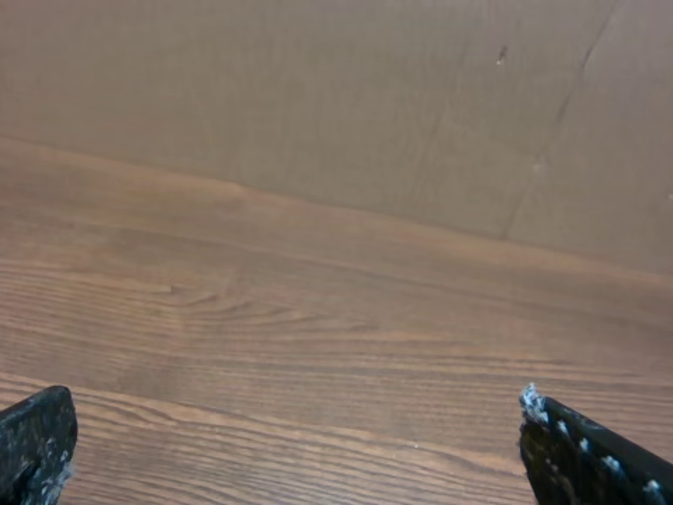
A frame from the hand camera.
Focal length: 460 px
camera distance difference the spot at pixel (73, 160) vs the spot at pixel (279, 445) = 11 inches.
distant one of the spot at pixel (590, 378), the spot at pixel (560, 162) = The spot at pixel (560, 162).
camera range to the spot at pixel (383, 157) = 24 inches.
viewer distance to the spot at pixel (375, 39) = 21 inches.
